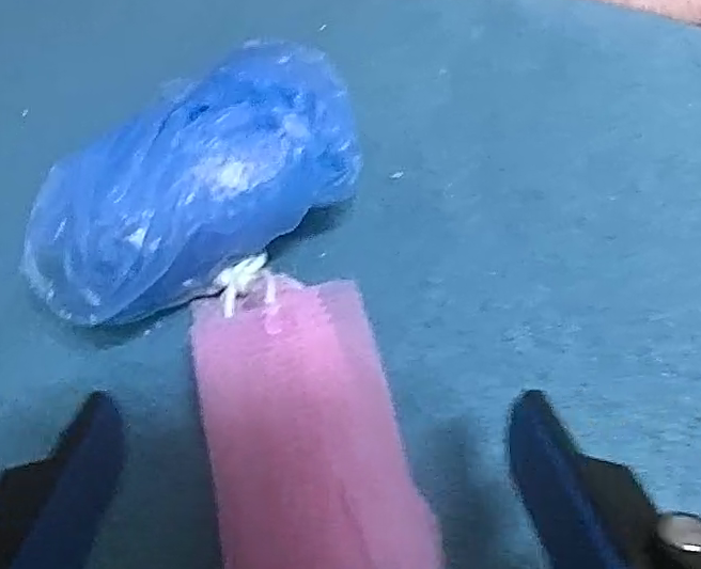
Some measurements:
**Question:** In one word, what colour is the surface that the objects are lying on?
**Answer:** Teal

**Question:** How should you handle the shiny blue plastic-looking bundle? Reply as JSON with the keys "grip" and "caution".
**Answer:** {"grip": "gentle pinch around the middle of the bundle", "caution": "avoid tearing the thin film"}

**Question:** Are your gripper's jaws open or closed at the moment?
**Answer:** The gripper is open, with its two jaws well apart.

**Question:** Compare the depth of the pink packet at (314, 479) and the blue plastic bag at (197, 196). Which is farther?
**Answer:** The blue plastic bag

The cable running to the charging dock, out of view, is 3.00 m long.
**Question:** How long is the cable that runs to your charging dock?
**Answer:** 3.00 m long

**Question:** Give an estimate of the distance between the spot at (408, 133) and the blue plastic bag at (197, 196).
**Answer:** 0.097 m

